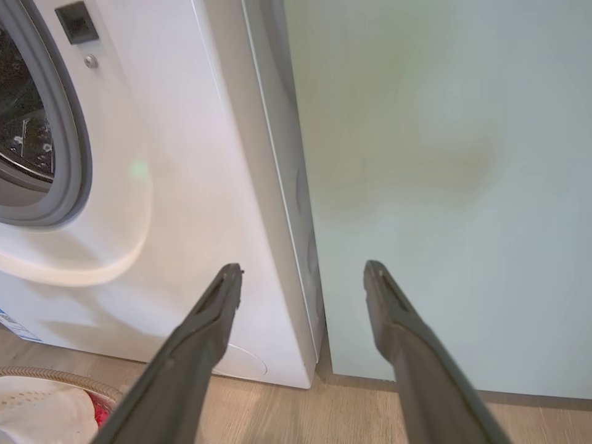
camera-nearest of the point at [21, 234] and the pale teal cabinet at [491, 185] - the pale teal cabinet at [491, 185]
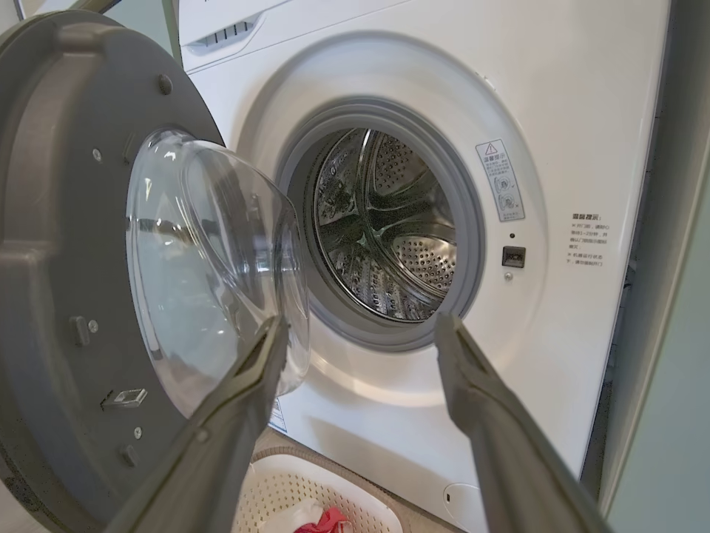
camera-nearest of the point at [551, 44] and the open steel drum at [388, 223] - the point at [551, 44]
